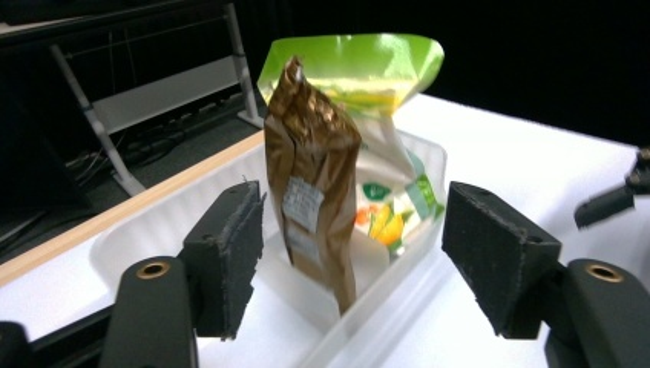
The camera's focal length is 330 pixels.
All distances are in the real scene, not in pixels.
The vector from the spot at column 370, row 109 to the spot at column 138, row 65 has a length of 1681 mm.
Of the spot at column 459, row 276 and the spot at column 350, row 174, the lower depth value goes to the spot at column 350, row 174.
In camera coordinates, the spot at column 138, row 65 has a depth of 1546 mm.
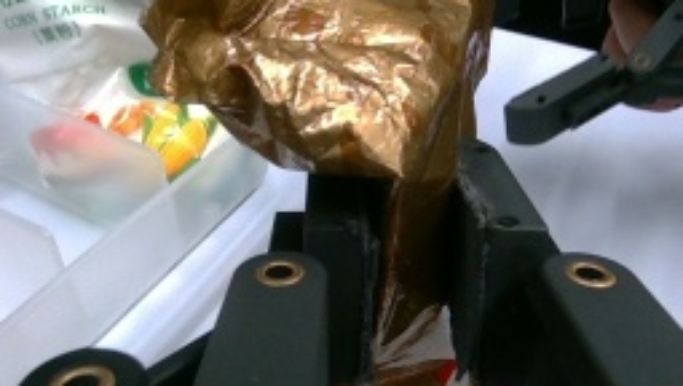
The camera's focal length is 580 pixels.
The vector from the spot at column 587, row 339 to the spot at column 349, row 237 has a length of 31 mm.
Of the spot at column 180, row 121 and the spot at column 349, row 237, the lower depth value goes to the spot at column 349, row 237.
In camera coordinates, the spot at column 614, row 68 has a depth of 197 mm.
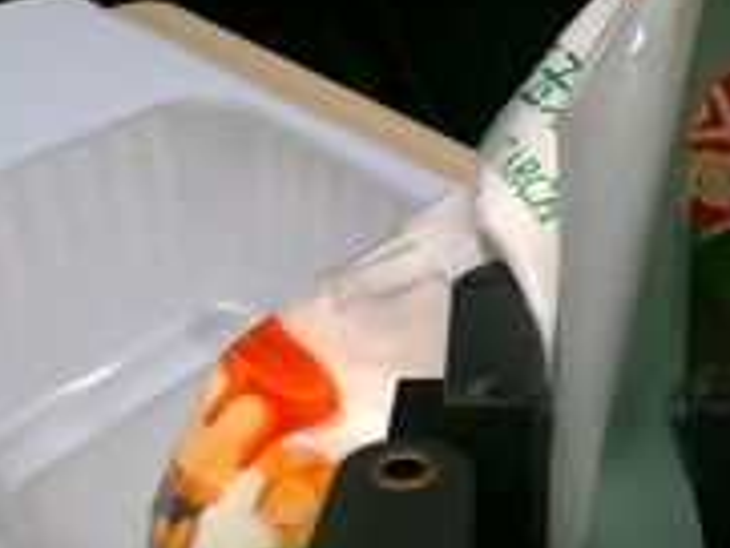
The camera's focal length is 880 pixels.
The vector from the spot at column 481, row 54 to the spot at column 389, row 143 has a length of 979 mm.
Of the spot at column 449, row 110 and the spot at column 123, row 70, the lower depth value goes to the spot at column 123, row 70.
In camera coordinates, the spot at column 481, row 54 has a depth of 1434 mm.
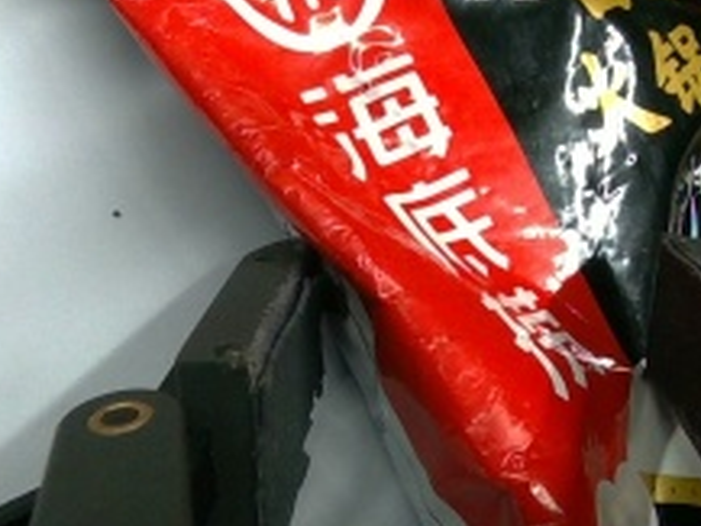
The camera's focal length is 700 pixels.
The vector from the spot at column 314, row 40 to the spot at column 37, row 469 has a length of 68 mm.
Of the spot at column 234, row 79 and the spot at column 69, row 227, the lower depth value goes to the spot at column 234, row 79.
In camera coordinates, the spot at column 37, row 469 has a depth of 98 mm.
